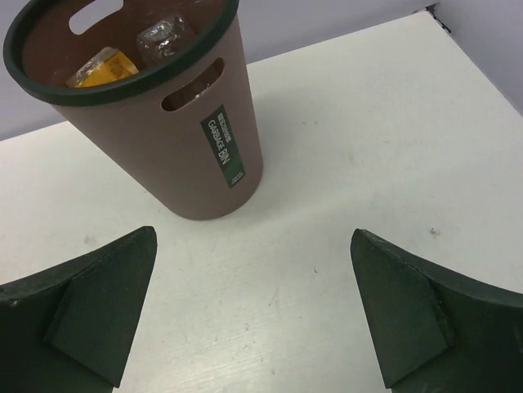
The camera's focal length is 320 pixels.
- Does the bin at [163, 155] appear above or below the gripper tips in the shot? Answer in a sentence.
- The bin at [163, 155] appears above the gripper tips in the shot.
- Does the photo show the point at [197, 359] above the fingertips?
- No.
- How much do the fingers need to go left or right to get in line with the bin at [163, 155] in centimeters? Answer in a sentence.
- I'd say 8.3 cm left.
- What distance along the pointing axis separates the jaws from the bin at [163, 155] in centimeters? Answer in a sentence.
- That'd be 13.1 cm.
